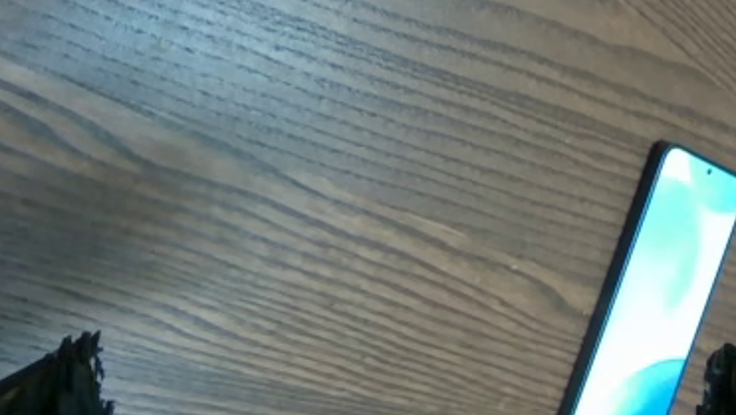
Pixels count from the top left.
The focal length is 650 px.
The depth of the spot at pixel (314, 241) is 227 mm.
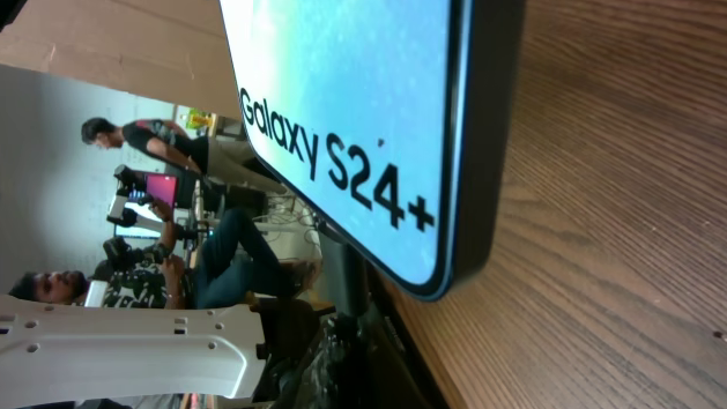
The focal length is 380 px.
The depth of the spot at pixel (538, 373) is 273 mm.
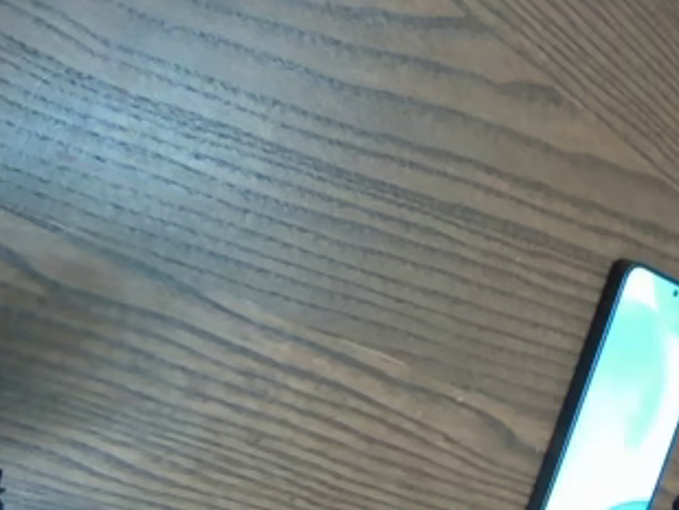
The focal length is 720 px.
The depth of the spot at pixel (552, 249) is 286 mm.
